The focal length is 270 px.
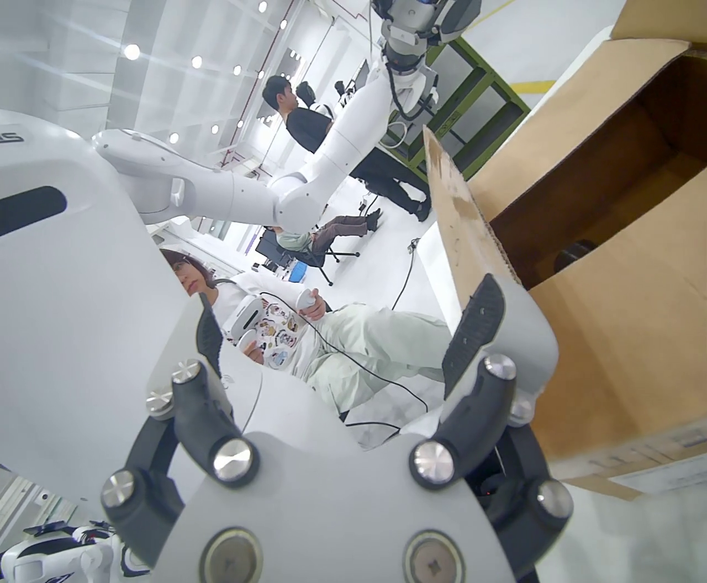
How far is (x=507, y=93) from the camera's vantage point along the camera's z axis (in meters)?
1.324

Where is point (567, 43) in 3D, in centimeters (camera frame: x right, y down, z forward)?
(142.4, -149.2, 143.4)

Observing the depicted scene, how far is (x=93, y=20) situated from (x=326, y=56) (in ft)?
11.859

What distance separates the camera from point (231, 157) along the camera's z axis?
5664 mm

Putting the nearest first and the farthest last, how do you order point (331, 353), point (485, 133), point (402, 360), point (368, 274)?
point (402, 360), point (331, 353), point (485, 133), point (368, 274)

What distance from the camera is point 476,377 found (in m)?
0.073

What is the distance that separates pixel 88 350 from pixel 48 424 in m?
0.059

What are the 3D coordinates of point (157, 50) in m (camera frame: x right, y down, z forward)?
(-2.552, -3.271, 3.462)

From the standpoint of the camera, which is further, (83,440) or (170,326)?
(170,326)

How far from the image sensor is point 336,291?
2.906 metres

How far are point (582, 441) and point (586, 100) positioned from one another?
0.815 ft

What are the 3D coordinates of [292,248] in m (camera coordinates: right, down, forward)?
(-0.520, -0.369, 2.842)

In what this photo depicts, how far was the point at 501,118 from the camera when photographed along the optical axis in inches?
58.50

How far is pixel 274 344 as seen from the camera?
2.876 feet

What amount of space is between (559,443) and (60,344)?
1.082ft

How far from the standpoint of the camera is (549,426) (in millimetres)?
127

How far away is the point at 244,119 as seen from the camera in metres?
5.590

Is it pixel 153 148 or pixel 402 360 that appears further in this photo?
pixel 402 360

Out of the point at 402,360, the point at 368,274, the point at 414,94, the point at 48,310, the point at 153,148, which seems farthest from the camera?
the point at 368,274

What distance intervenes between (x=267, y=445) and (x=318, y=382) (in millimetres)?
850

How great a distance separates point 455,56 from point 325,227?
1.759m

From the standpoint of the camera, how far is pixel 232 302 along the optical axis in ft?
2.876

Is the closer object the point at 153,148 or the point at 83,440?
the point at 83,440
